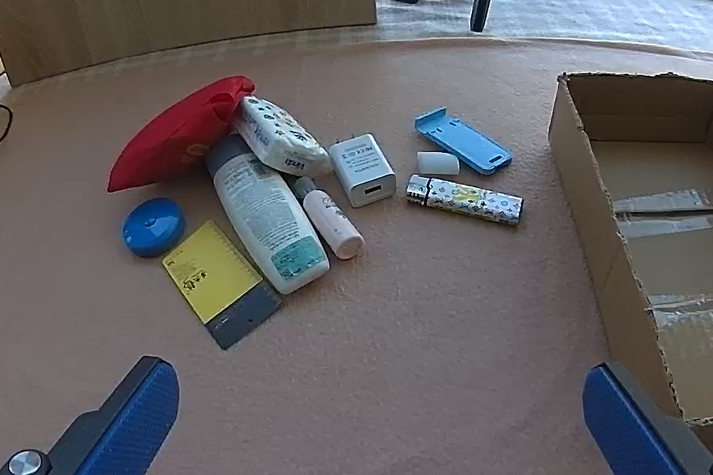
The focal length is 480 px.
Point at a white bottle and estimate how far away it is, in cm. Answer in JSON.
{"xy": [263, 217], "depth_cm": 31.0}
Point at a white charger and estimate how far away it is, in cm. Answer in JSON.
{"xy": [361, 169], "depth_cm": 33.5}
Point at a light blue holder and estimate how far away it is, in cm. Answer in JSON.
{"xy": [461, 140], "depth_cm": 36.7}
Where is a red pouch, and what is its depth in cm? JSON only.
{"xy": [178, 142], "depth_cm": 32.4}
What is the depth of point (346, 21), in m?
0.513
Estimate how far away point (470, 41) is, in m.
0.470
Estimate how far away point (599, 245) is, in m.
0.266
